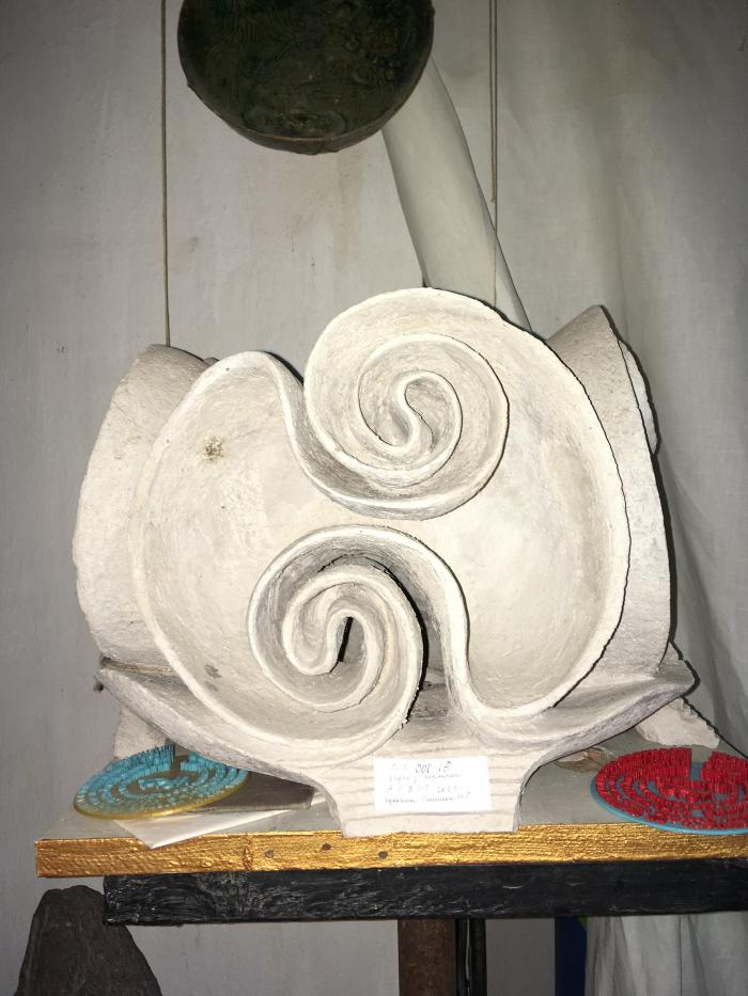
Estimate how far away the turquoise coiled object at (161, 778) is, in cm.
63.5
